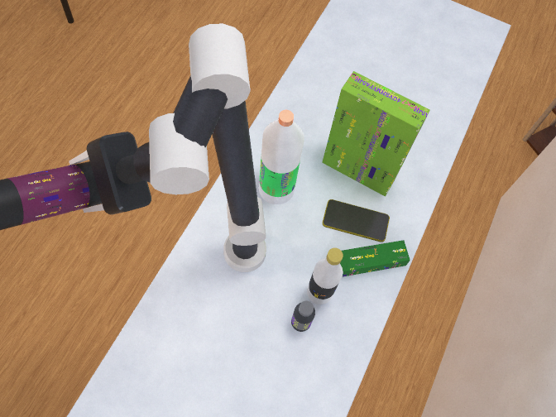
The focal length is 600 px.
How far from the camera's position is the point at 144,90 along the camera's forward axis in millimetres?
2593

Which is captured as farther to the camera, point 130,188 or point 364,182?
point 364,182

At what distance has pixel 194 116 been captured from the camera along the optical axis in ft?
2.47

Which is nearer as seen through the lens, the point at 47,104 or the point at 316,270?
the point at 316,270

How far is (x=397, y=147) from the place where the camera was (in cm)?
128.8

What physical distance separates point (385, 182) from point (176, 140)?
77.5cm

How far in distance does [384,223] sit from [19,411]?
4.610 feet

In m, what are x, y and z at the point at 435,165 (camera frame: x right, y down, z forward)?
(0.406, -0.112, 1.524)

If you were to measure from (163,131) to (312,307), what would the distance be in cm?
59.7

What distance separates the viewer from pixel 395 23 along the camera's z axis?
1.73 meters

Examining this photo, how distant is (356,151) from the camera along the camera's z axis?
1.38 m

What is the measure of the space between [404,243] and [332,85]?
1.632ft

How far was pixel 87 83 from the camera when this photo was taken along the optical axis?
101.97 inches

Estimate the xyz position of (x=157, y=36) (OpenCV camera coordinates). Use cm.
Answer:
(-54.7, -78.1, 272.6)

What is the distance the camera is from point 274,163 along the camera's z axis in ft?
4.18

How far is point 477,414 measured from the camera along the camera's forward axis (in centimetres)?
150.3

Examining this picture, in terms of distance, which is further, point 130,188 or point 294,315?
point 294,315

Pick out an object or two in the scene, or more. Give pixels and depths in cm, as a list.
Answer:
- phone (356,220): 143.1 cm
- box (372,132): 129.2 cm
- bottle (325,277): 120.4 cm
